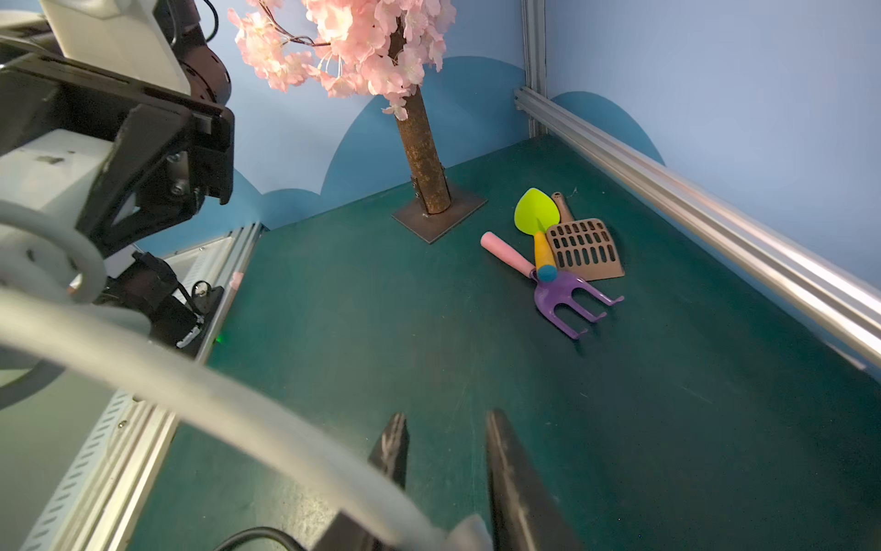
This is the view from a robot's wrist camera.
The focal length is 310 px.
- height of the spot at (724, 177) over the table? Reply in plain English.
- Relative to the table, the height of the spot at (724, 177) is 9.0cm.
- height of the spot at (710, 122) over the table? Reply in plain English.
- Measured up from the table, the spot at (710, 122) is at 13.9cm.
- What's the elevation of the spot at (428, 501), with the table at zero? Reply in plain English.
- Relative to the table, the height of the spot at (428, 501) is 0.0cm.
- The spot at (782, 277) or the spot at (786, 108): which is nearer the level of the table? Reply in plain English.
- The one that's lower is the spot at (782, 277).
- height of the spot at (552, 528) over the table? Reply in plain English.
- Measured up from the table, the spot at (552, 528) is at 26.1cm.
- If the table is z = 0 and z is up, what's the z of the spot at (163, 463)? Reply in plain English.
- Relative to the table, the height of the spot at (163, 463) is 0.0cm.
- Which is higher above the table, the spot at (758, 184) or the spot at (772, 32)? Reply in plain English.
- The one that's higher is the spot at (772, 32).
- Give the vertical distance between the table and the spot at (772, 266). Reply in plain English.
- The spot at (772, 266) is 6.9cm above the table.
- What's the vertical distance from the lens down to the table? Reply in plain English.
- The lens's height over the table is 33.2cm.
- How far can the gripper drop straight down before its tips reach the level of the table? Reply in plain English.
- To bring its tips level with the table, the hand must descend 23.4cm.
